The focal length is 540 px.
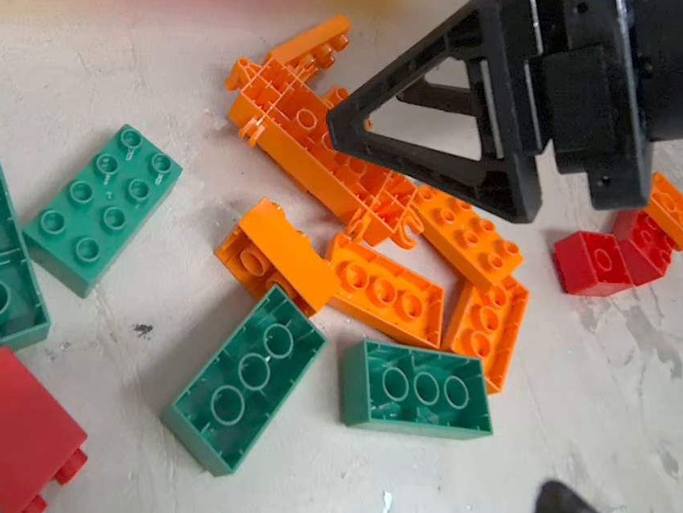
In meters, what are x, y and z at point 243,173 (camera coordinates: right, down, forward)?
(-0.051, -0.040, 0.268)

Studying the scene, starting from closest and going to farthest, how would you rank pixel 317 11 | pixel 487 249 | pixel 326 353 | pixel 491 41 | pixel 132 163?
pixel 491 41 < pixel 132 163 < pixel 326 353 < pixel 487 249 < pixel 317 11

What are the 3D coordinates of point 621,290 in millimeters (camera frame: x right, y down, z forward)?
(164, 16, 355)

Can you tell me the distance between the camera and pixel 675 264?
432 mm

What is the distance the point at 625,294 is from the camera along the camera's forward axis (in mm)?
388

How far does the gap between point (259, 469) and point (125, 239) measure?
3.97 inches

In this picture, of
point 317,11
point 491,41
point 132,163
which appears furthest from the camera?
point 317,11

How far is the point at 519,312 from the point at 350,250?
3.95 inches

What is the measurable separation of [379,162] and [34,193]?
0.142 meters

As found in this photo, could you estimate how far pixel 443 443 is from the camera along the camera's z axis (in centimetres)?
27.4

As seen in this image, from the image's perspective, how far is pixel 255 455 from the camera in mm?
224

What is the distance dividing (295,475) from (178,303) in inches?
3.20

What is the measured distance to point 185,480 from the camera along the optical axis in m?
0.207

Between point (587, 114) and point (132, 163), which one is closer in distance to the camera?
point (587, 114)

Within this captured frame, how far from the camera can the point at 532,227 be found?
1.205ft

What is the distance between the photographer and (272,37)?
12.32 inches

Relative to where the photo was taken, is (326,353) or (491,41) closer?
(491,41)

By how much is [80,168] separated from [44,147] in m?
0.017

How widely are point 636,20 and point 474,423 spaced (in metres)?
0.169

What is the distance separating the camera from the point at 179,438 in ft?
0.691

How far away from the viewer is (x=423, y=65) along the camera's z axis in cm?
17.6

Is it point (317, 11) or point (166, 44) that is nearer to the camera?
point (166, 44)

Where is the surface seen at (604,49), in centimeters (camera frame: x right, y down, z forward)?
(6.8, -5.2, 14.9)
